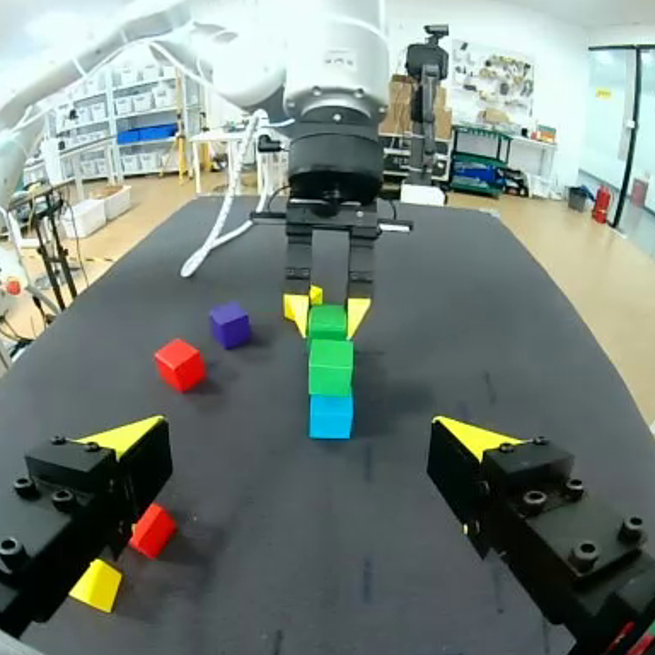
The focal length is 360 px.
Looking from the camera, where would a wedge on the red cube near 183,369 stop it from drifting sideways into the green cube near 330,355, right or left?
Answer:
Right
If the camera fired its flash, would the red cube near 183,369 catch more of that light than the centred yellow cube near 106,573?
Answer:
No
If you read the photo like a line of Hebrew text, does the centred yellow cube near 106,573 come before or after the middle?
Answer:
After
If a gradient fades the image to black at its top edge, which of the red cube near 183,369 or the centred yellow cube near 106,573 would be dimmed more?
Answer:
The red cube
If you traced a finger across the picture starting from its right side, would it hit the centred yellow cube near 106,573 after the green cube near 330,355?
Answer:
Yes
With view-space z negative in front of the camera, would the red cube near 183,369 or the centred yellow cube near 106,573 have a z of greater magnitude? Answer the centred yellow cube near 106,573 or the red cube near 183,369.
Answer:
The red cube
